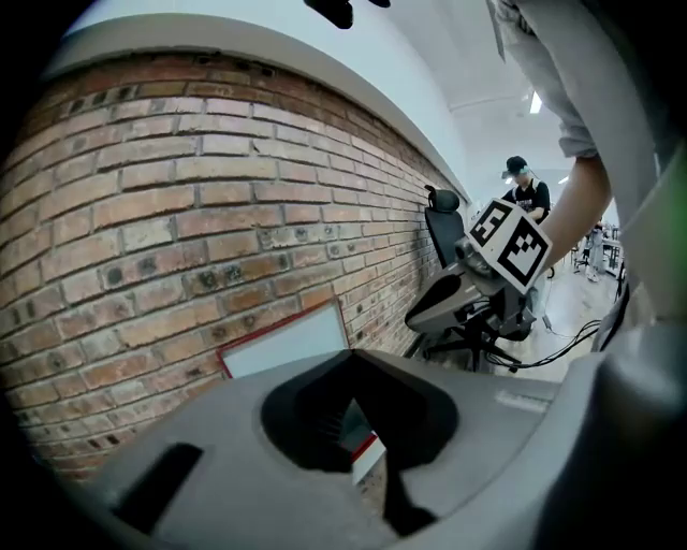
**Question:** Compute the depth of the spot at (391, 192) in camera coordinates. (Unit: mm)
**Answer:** 728

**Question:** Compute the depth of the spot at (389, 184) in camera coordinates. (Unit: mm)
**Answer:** 713

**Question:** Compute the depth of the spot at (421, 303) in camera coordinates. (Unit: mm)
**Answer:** 224

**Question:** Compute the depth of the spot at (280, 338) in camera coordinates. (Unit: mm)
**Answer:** 404

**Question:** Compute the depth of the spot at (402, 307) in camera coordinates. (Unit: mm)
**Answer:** 901

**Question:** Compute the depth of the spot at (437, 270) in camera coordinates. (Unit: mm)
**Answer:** 1372

